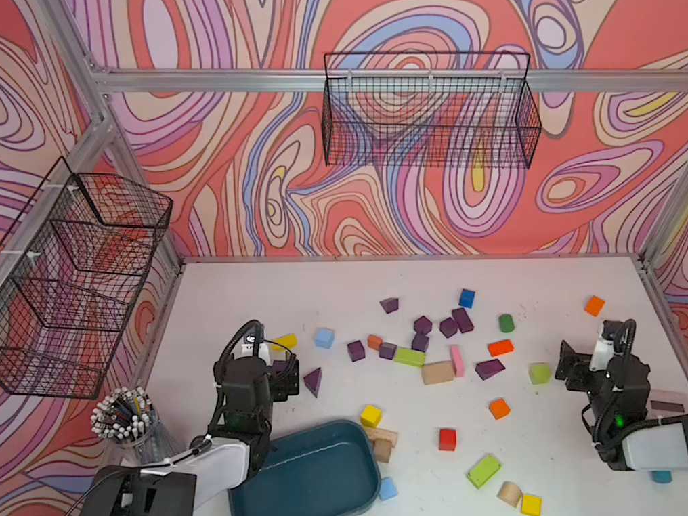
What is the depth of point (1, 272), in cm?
68.8
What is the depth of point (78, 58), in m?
0.853
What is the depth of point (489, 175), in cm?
110.0
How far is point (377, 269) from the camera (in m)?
1.226
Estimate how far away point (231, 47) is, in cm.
88.8
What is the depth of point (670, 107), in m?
0.974
